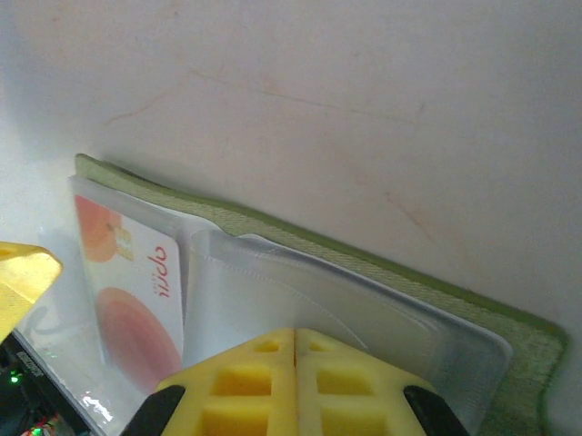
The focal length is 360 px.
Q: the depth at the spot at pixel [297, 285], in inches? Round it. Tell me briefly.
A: 3 inches, roughly.
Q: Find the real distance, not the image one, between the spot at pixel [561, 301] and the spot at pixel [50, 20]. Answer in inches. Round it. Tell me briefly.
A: Looks like 7 inches.
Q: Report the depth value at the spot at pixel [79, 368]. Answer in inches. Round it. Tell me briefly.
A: About 10 inches.
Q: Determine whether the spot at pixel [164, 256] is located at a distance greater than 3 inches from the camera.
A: yes
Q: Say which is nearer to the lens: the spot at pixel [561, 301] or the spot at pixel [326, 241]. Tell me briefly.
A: It's the spot at pixel [561, 301].
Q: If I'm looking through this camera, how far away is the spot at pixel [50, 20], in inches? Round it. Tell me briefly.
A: That's 5 inches.
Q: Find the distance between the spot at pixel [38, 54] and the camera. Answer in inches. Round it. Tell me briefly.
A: Around 6 inches.
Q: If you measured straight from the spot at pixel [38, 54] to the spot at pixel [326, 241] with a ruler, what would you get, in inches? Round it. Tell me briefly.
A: Looks like 6 inches.
